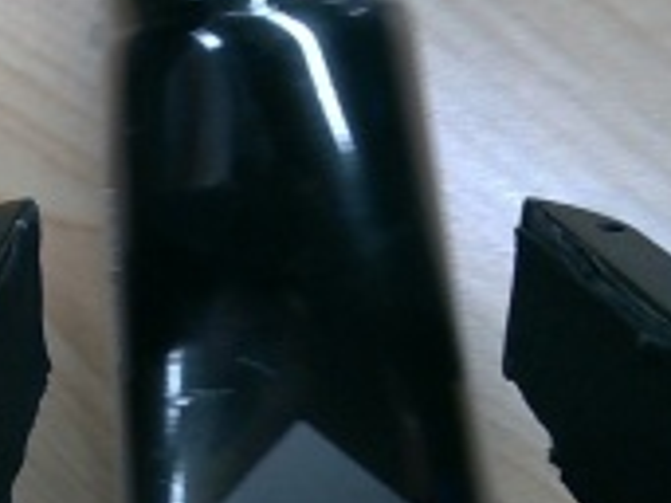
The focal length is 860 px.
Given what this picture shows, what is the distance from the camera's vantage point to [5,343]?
0.080 metres

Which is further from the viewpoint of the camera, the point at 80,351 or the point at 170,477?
the point at 80,351

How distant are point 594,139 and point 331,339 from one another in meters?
0.062

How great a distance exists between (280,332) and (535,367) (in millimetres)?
28

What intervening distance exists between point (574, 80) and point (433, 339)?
0.183 feet

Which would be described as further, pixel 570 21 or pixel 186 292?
pixel 570 21

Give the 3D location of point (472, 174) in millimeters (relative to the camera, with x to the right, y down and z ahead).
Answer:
(21, -12, 136)

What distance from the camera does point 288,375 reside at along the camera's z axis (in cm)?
9.9

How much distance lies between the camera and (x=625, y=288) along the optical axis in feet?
0.273

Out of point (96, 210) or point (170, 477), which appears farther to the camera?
point (96, 210)

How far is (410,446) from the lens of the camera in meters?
0.102

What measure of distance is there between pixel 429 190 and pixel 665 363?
41 millimetres

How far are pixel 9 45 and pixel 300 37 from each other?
0.183ft

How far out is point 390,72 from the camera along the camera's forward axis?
4.09 inches

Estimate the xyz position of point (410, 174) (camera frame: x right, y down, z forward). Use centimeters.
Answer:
(0.9, -0.9, 10.5)

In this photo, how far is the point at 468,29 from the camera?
0.449ft

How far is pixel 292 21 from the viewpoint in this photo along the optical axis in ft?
0.322

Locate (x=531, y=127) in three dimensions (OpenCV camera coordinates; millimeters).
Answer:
(30, -19, 137)

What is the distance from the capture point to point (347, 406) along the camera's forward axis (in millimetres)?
100

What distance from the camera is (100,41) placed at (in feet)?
0.424

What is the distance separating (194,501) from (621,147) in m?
0.085
